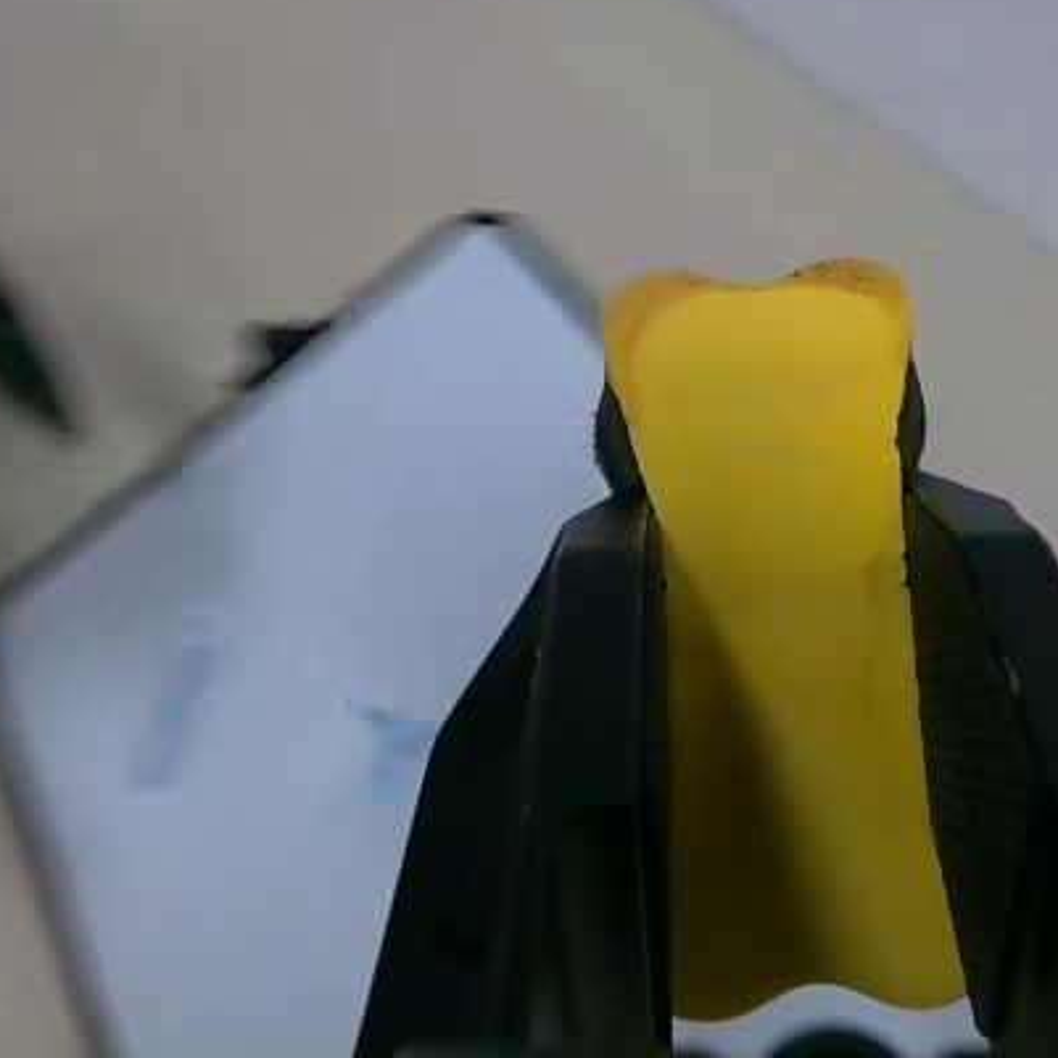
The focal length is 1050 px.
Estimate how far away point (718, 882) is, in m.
0.083
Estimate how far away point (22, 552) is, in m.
0.331
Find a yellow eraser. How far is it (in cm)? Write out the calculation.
Location: (782, 637)
Opposite edges: (755, 283), (810, 982)
Span in the image = √((810 − 755)² + (982 − 283)²) = 701 px
True span ≈ 5.9 cm
Depth = focal length × true span ÷ span in the image = 1050 × 5.9 ÷ 701 = 8.8 cm
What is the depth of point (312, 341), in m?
0.314
